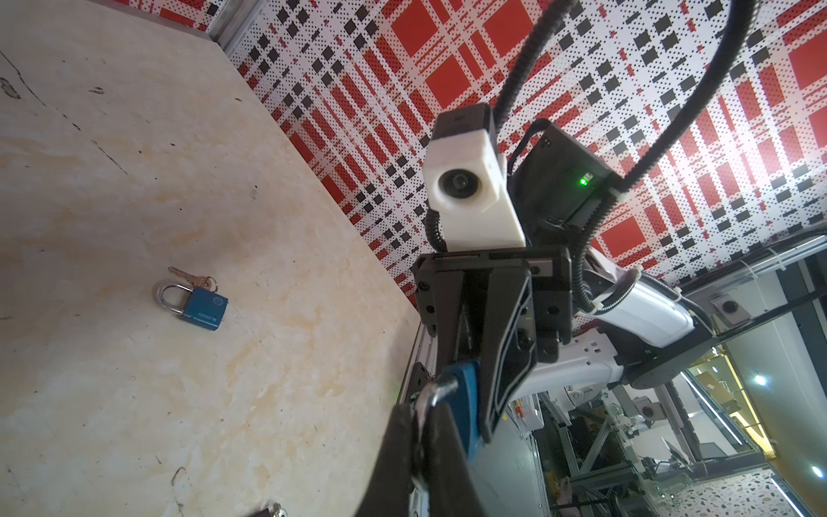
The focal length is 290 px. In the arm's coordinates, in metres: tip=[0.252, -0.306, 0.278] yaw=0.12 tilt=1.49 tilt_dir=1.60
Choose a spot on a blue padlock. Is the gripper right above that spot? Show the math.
Blue padlock: pixel (205, 306)
Where the gripper would land: below the picture
Offset right in the picture ~ -0.057 m
Offset up in the picture ~ 0.183 m
Picture right, in the arm's axes = (cos(yaw), sin(yaw)) = (cos(0.12), sin(0.12)) = (0.993, 0.120)
Picture up, in the arm's axes = (-sin(yaw), cos(yaw)) = (-0.120, 0.993)
Move = offset right * picture right + offset up * picture up = -0.057 * (0.993, 0.120) + 0.183 * (-0.120, 0.993) = (-0.079, 0.175) m
Goal = tip + move = (0.252, -0.306) + (-0.079, 0.175) = (0.173, -0.131) m
Length of the move = sqrt((-0.079)**2 + 0.175**2) = 0.192 m
Lined up (within 0.02 m)? 0.192 >= 0.02, so no
